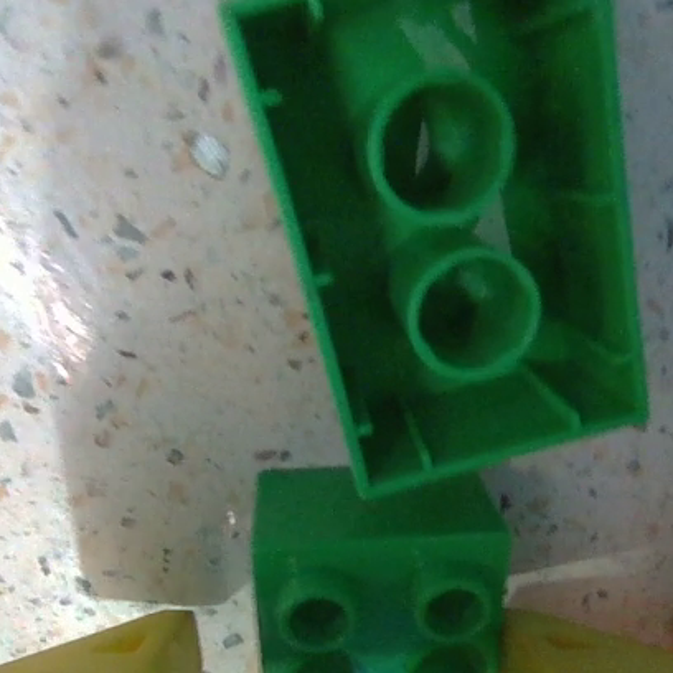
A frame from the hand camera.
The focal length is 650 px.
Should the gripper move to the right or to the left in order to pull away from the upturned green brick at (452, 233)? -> Left
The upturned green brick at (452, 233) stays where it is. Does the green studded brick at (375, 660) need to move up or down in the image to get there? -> Up
